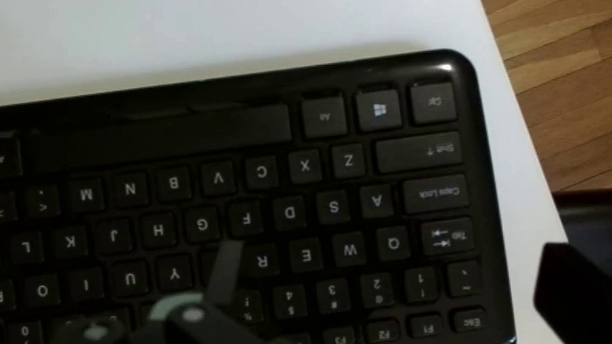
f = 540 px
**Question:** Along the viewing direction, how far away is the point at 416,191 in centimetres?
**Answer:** 23.5 centimeters.

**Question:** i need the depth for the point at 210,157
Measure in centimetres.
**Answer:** 23.6 centimeters.

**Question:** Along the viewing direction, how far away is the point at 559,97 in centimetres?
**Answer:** 99.5 centimeters.

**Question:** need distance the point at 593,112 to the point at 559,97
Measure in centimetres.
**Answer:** 6.7 centimeters.

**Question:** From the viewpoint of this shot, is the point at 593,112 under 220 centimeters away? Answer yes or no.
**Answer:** Yes.

